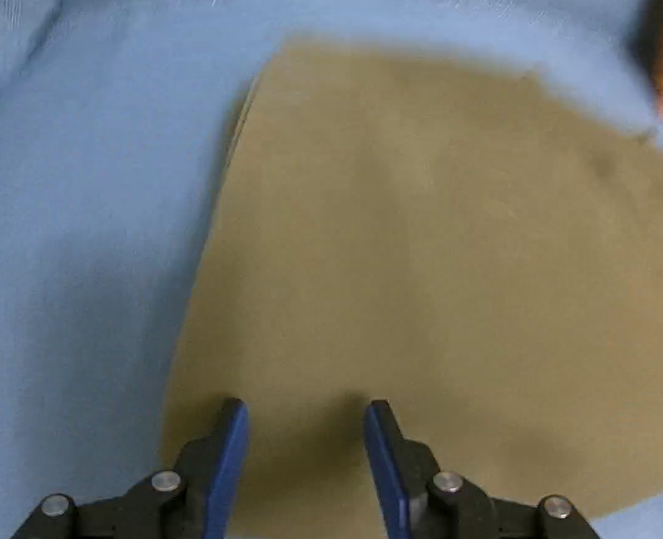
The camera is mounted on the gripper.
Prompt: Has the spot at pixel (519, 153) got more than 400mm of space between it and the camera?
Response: no

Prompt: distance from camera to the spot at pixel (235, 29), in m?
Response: The camera is 0.267m from the spot at pixel (235, 29).

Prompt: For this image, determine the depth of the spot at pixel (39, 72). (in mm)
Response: Close to 234mm.

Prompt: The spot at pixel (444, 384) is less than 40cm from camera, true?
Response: yes

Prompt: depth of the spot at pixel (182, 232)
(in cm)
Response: I'd say 19.1cm.

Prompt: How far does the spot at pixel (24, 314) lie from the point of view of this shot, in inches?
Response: I'd estimate 6.4in.

